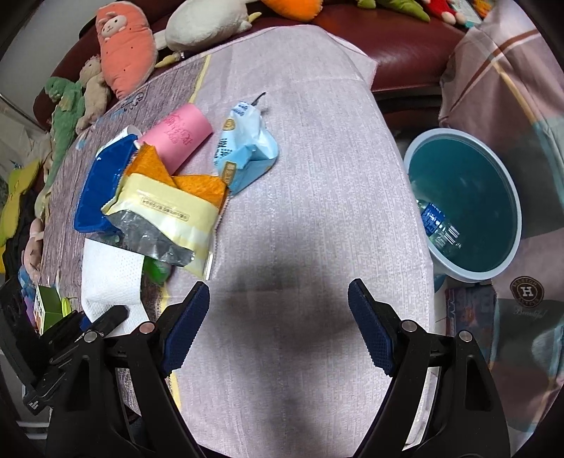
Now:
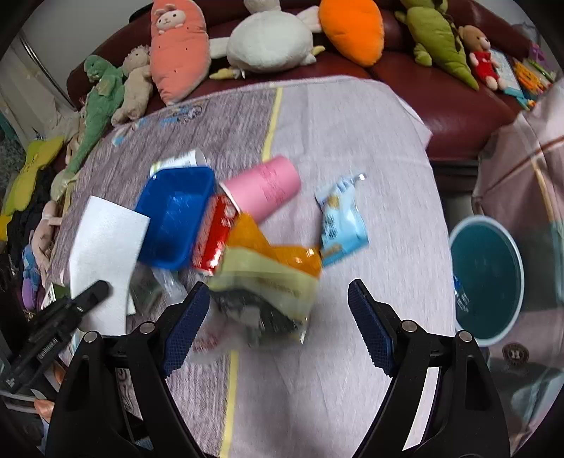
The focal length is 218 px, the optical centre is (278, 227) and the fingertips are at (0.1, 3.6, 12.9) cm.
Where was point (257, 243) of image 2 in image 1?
[152, 171]
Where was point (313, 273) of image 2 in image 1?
[214, 198]
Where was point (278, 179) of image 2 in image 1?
[182, 122]
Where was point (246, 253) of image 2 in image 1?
[137, 178]
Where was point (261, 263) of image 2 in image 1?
[147, 185]
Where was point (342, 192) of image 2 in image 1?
[240, 114]
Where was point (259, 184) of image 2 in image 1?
[164, 130]
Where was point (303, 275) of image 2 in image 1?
[198, 199]
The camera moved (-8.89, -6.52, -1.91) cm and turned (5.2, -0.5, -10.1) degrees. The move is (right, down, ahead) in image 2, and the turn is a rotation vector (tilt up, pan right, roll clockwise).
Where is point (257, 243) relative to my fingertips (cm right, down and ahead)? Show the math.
Same point in image 1: (152, 171)
Lens distortion: too large to triangulate
Depth by eye ≈ 20.1 cm
Right of the camera = (x − centre x) × depth / focal length = (257 − 278) × 20.1 / 218 = -1.9 cm
Down from the camera = (y − centre y) × depth / focal length = (243 − 227) × 20.1 / 218 = 1.5 cm
From the fingertips = (right, down, depth) − fingertips = (-1.9, 1.5, 20.1) − (0.1, 3.6, 12.9) = (-2.0, -2.1, 7.2) cm
Would closing now pinch that exact spot? no
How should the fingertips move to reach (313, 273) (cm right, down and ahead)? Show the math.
Same point in image 1: (214, 198)
Lens distortion: small
With the camera's turn undone = (214, 198) rotated by (-5.2, 0.5, 10.1) degrees = (221, 207)
Parallax in x = 221 − 313 = -92 px
Pixels from centre = 221 − 278 = -57 px
Depth = (focal length × move right − pixels from centre × move ahead) / parallax = (218 × (-8.89) − (-57) × (-1.91)) / (-92) = (-1938.02 − 108.87) / (-92) = -2046.89 / (-92) = 22.2 cm
Right of the camera ≈ 3.7 cm
Down from the camera ≈ 4.9 cm
From the fingertips = (right, down, depth) − fingertips = (3.7, 4.9, 22.2) − (0.1, 3.6, 12.9) = (3.6, 1.3, 9.3) cm
Would closing now pinch that exact spot? no
